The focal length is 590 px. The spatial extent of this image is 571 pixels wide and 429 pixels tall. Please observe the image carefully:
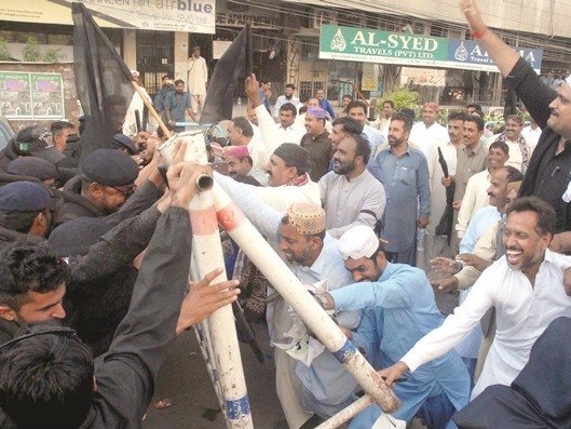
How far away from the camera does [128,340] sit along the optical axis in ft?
5.82

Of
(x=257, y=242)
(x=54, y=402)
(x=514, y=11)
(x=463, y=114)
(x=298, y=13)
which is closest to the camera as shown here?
(x=54, y=402)

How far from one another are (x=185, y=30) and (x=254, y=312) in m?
15.2

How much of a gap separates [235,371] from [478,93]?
2927 cm

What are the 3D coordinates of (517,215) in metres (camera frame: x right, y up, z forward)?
(1.05, 0.00, 2.63)

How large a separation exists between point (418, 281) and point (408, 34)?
1990cm

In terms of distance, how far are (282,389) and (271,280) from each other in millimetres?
1843

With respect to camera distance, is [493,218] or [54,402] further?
[493,218]

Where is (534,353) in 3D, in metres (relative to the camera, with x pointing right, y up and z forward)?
(0.87, -0.49, 2.03)

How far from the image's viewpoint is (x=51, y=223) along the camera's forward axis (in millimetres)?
3247

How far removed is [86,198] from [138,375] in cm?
176

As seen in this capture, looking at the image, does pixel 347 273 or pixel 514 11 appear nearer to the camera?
pixel 347 273

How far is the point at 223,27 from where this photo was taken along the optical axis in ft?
65.3

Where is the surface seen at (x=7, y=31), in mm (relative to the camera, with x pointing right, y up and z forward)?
(-7372, 4834, 15923)

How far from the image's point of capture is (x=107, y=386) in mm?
1632

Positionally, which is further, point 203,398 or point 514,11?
point 514,11

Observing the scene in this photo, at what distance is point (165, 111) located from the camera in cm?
1364

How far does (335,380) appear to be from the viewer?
10.4 feet

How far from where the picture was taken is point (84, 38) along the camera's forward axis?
2.76m

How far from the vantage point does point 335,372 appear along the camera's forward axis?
10.4 ft

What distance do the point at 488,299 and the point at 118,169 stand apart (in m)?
1.96

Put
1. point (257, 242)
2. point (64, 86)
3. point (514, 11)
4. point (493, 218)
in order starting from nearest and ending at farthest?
point (257, 242), point (493, 218), point (64, 86), point (514, 11)

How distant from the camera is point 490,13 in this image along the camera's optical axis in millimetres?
25802
